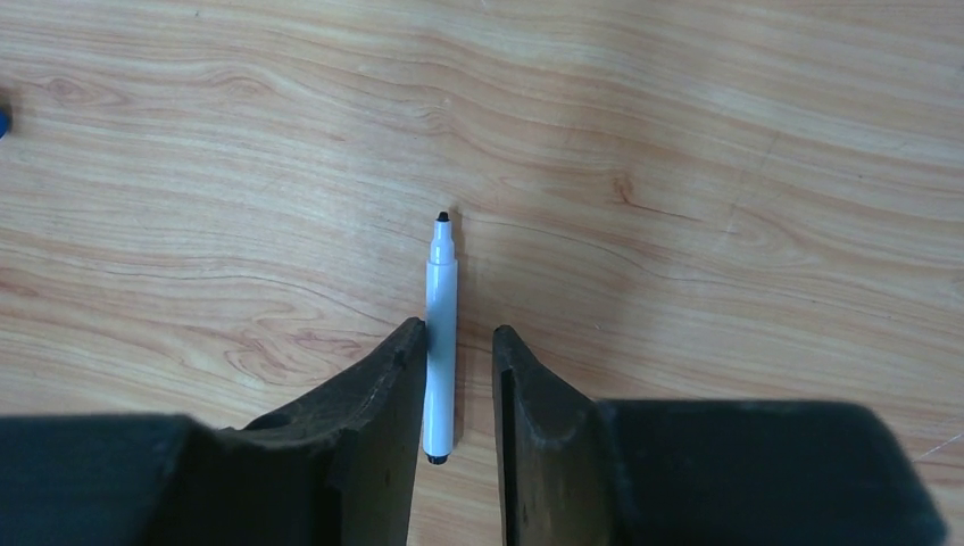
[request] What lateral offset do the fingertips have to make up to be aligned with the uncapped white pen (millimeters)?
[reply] left by 5 millimeters
